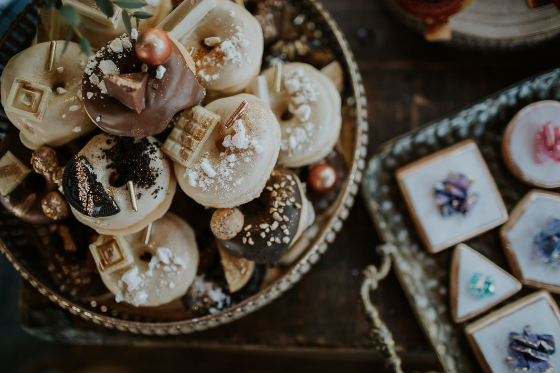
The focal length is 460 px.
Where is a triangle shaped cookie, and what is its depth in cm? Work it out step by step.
Pixel: (467, 289)
Endpoints: (464, 243), (484, 311)
Apparent size = √((484 - 464)² + (311 - 243)²) = 71 px
True size ≈ 5.4 cm
Distance = focal length · true size / apparent size = 460 · 5.4 / 71 = 35.0 cm
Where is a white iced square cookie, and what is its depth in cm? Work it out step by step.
Pixel: (428, 208)
Endpoints: (426, 156), (474, 236)
Apparent size = √((474 - 426)² + (236 - 156)²) = 93 px
True size ≈ 7.4 cm
Distance = focal length · true size / apparent size = 460 · 7.4 / 93 = 36.6 cm
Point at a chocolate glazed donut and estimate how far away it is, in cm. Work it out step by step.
Pixel: (154, 93)
Endpoints: (81, 95), (203, 88)
Apparent size = √((203 - 81)² + (95 - 88)²) = 122 px
True size ≈ 6.5 cm
Distance = focal length · true size / apparent size = 460 · 6.5 / 122 = 24.5 cm
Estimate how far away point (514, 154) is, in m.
0.36
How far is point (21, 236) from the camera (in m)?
0.32
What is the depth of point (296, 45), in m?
0.34
